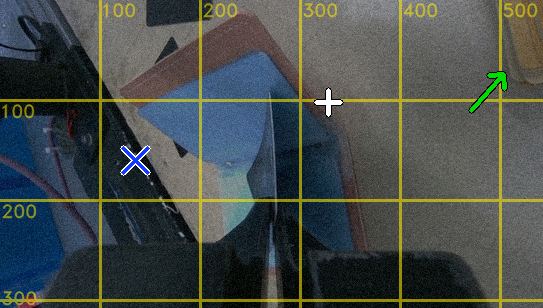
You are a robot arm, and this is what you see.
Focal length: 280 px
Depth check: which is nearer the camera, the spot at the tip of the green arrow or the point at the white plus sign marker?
the spot at the tip of the green arrow
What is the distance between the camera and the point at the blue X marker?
approximately 27.7 cm
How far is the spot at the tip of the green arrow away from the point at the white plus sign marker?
approximately 7.5 cm
